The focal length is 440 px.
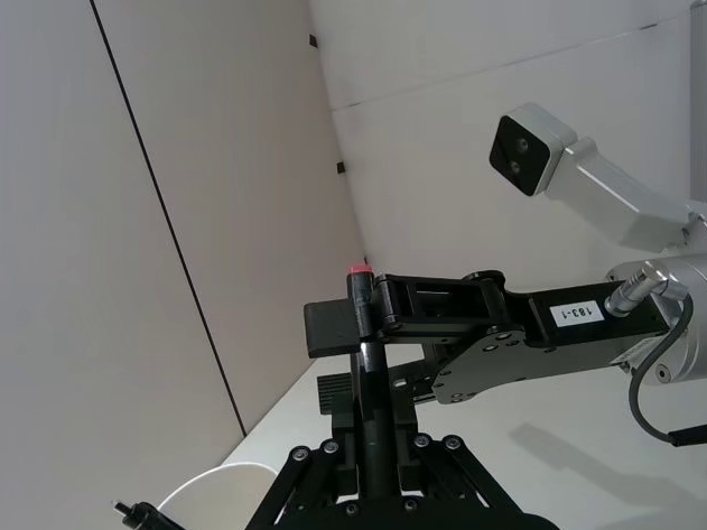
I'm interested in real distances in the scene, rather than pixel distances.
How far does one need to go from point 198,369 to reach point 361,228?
40.6 cm

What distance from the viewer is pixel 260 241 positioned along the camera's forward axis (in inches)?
21.89

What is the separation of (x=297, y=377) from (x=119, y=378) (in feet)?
0.87

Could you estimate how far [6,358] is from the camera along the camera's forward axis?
30.8 cm

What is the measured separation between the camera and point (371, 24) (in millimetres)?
655

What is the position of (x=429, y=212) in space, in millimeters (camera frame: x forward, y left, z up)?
(720, -124, 86)

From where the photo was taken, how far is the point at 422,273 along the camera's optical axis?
2.505ft

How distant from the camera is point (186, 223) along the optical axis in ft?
1.49

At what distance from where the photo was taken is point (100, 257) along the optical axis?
14.64 inches

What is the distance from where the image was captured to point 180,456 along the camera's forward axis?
433mm

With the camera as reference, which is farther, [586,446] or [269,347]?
[269,347]

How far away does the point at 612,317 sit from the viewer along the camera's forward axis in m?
0.18

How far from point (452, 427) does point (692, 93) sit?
49.0 cm

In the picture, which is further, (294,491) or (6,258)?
(6,258)

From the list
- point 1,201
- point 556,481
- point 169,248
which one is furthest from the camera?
point 169,248

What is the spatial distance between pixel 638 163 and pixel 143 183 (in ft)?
1.97

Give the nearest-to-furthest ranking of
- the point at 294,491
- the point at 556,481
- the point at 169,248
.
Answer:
the point at 294,491
the point at 556,481
the point at 169,248

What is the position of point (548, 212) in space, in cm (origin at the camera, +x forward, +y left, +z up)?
(64.5, -28.7, 7.8)

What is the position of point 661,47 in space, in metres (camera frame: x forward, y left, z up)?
(0.522, -0.372, 0.262)

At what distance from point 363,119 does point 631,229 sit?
53.9 cm

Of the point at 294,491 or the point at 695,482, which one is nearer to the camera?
the point at 294,491

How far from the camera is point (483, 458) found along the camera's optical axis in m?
0.41

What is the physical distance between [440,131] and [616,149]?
0.789 feet
